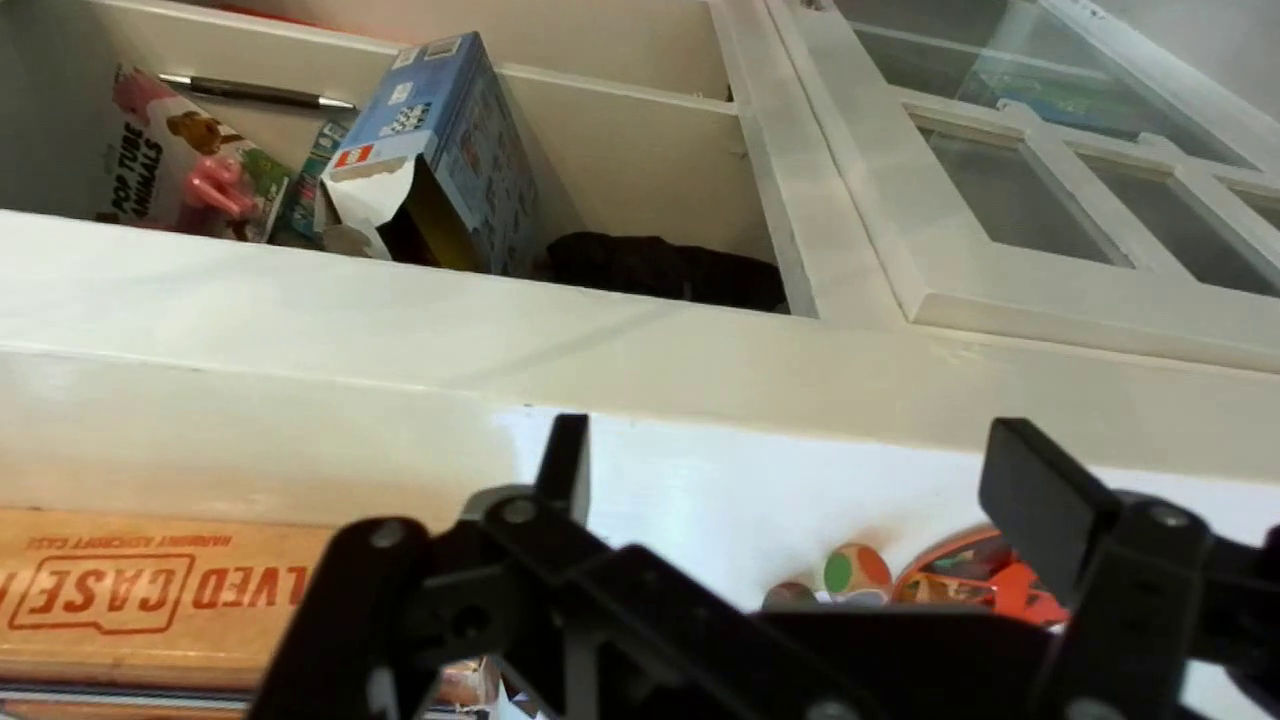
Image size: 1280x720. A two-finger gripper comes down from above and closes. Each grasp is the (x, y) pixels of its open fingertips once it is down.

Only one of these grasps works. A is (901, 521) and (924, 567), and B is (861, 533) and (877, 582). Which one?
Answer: B

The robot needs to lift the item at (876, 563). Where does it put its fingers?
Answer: [[765, 577], [943, 547]]

